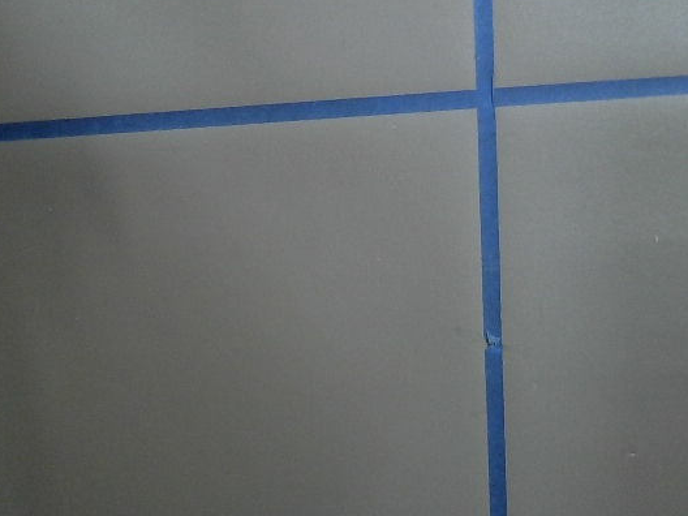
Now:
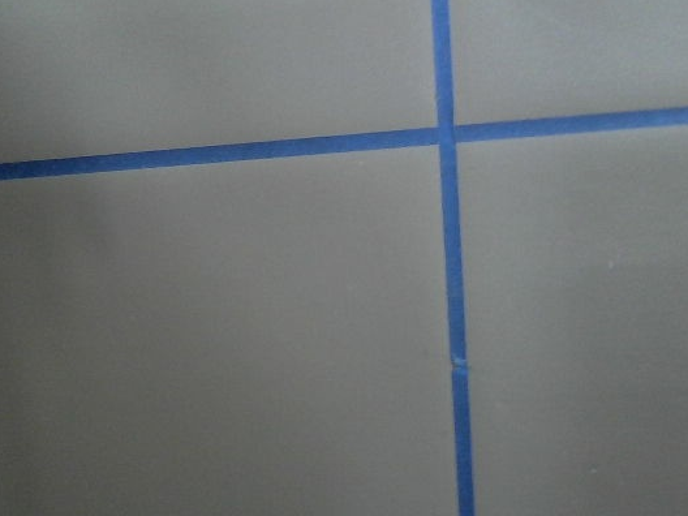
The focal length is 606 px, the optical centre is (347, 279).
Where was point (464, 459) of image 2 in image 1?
[496, 441]
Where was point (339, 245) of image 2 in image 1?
[369, 215]
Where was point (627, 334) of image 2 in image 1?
[671, 312]
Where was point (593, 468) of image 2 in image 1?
[631, 452]
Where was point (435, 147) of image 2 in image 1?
[473, 111]
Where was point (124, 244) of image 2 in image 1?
[139, 211]
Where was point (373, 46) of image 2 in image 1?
[409, 0]
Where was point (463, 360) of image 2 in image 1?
[497, 338]
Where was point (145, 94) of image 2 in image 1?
[162, 50]
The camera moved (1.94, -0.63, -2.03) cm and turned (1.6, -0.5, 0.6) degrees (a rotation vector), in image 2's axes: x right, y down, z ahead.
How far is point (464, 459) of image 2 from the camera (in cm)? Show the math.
In image 1: (496, 441)
Lens distortion: small
Without the rotation = (496, 441) rotated by (-1.6, 0.5, -0.6) degrees = (505, 458)
Disparity in x = 505 - 464 = 41 px
Pixels from centre = 505 - 347 = 158 px
Depth = (focal length × move right - pixels from centre × move ahead) / disparity = (606 × 1.94 - 158 × (-2.03)) / 41 = (1175.64 - (-320.74)) / 41 = 1496.38 / 41 = 36.5 cm
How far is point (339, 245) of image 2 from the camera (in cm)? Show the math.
In image 1: (369, 215)
Lens distortion: small
Without the rotation = (369, 215) rotated by (-1.6, 0.5, -0.6) degrees = (374, 232)
Disparity in x = 374 - 339 = 35 px
Pixels from centre = 374 - 347 = 27 px
Depth = (focal length × move right - pixels from centre × move ahead) / disparity = (606 × 1.94 - 27 × (-2.03)) / 35 = (1175.64 - (-54.81)) / 35 = 1230.45 / 35 = 35.2 cm
